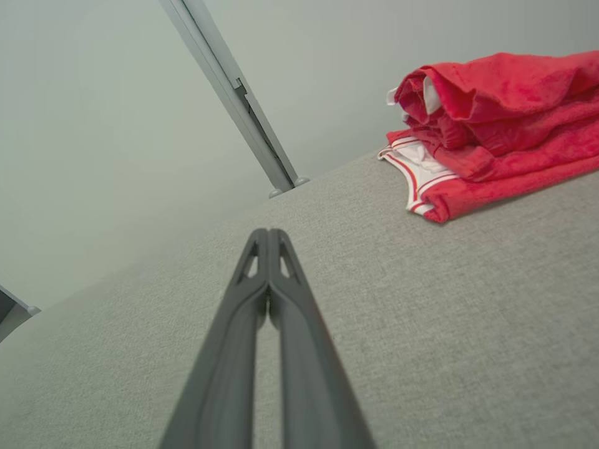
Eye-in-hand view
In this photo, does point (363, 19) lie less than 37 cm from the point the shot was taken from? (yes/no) No
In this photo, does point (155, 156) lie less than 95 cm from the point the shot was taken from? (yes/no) Yes
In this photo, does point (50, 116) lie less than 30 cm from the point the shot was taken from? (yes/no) No
